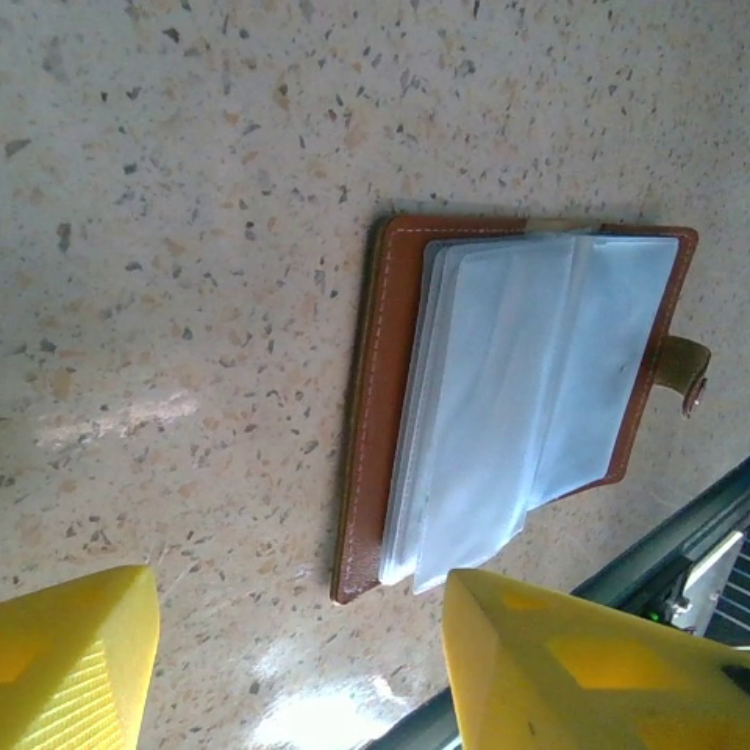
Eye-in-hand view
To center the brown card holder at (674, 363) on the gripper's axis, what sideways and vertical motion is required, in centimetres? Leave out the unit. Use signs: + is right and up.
[+14, -3]
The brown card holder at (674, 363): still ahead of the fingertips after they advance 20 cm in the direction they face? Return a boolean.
false
